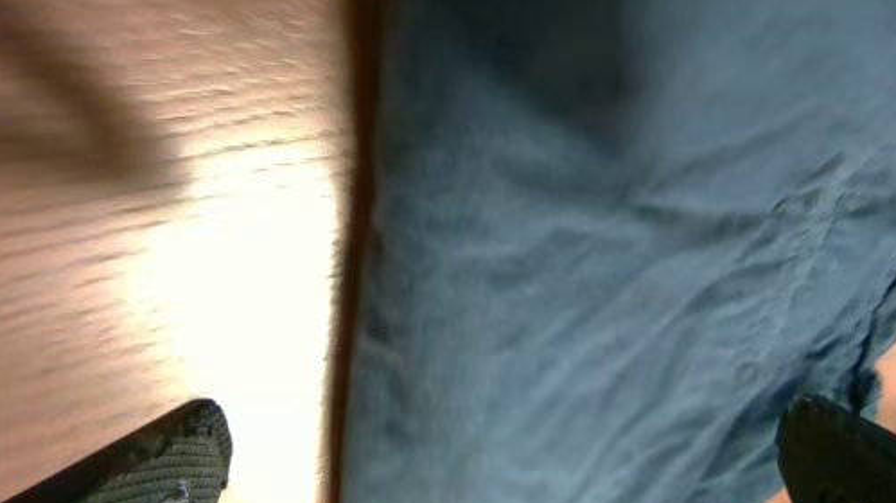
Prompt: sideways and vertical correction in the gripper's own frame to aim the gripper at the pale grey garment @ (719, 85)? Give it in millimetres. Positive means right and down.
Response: [63, -33]

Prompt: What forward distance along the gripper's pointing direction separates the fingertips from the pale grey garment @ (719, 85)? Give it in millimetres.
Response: 98

